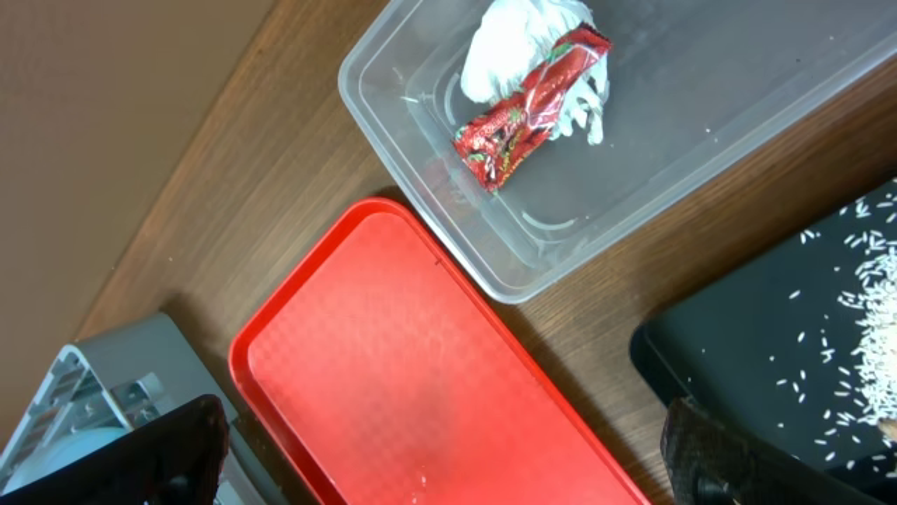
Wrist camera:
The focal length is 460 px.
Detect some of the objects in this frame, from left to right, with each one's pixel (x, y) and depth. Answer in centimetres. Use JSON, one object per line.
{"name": "red plastic tray", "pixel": [376, 368], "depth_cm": 43.8}
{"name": "red shiny wrapper", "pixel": [492, 145], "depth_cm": 33.6}
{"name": "clear plastic container", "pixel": [697, 86], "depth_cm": 29.6}
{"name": "black tray", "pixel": [765, 348], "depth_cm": 30.5}

